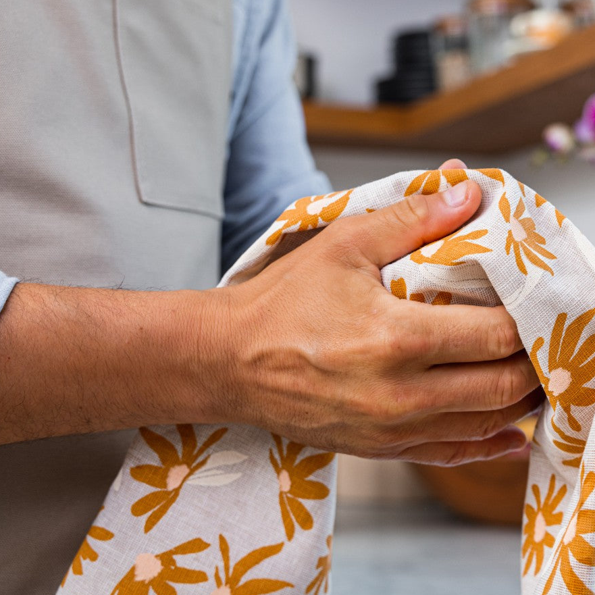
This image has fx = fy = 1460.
**How long does the black container located at x=409, y=69 measure from end to end? Use meters. Roughly is fine.**
about 0.1 metres

**When you look at this picture and think about how far things are from the camera, which would you say is nearer, the wooden floating shelf or the black container located at x=409, y=69?**
the wooden floating shelf

**So how far away from us is the jar lid located at x=500, y=3 in this picture? Use meters. Roughly is fine.**
about 1.7 metres

